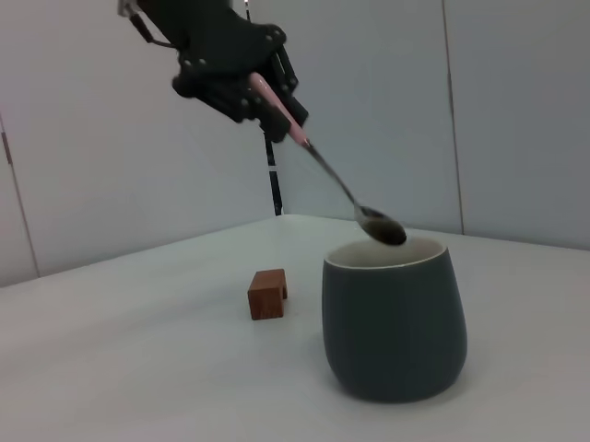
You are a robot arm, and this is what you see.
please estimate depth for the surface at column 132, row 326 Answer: 57.8 cm.
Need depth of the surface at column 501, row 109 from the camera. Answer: 64.3 cm.
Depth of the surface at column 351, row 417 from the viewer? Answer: 35.4 cm.
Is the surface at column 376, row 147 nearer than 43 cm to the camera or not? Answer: Nope.
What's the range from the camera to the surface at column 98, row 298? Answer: 69.6 cm.
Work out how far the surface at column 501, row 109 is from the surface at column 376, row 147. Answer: 22.3 cm.
